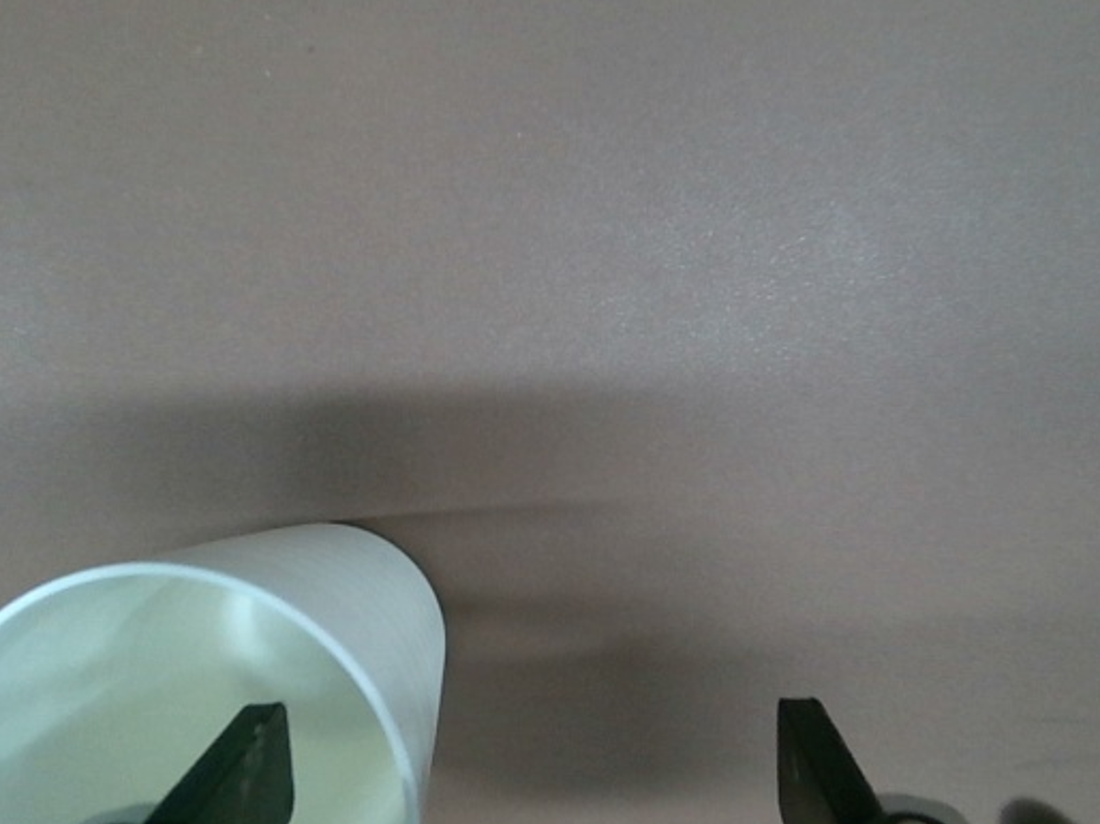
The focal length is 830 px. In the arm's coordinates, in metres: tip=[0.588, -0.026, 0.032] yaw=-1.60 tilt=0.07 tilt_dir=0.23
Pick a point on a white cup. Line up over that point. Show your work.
White cup: pixel (71, 711)
Where the gripper would land: (543, 648)
Error right in the image: about -0.080 m
Error up in the image: about 0.009 m (measured in the arm's xy plane; from this camera angle, the point appears below the landing spot)
Image right, in the arm's axes = (cos(yaw), sin(yaw)) = (cos(-1.60), sin(-1.60)) = (-0.029, -1.000)
Image up, in the arm's axes = (-sin(yaw), cos(yaw)) = (1.000, -0.029)
Move = error right * image right + error up * image up = -0.080 * (-0.029, -1.000) + 0.009 * (1.000, -0.029) = (0.011, 0.080) m
Target = tip + move = (0.588, -0.026) + (0.011, 0.080) = (0.599, 0.054) m
Length of the move = sqrt(0.011^2 + 0.080^2) = 0.081 m
Lined up to begin with (within 0.02 m)? 0.081 >= 0.02, so no
